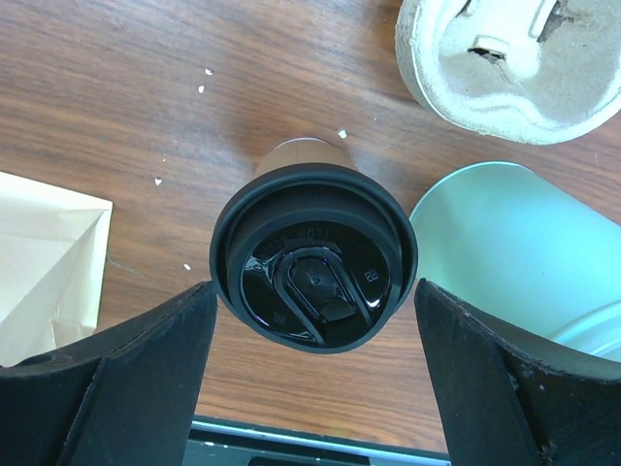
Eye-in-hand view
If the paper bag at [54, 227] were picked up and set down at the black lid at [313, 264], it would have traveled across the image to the right.
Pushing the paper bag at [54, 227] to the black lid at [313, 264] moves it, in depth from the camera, closer
